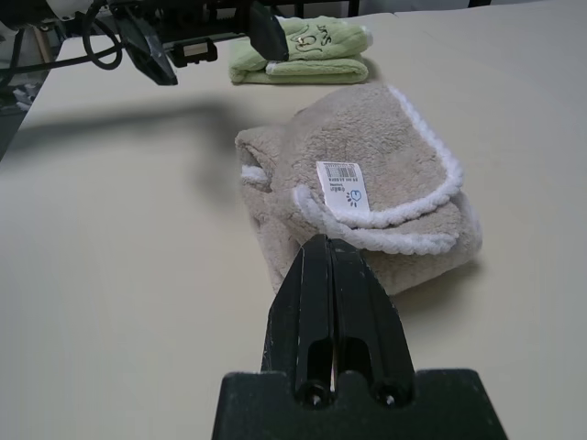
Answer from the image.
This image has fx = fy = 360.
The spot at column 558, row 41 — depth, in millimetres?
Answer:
619 millimetres
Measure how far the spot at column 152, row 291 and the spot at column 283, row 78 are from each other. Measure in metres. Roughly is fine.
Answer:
0.33 metres
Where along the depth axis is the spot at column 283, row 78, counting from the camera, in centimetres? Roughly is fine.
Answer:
45 centimetres
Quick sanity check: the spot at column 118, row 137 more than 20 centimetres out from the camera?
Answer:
yes
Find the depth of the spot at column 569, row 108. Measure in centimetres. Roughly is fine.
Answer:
42 centimetres
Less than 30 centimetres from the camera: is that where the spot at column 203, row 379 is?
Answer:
yes
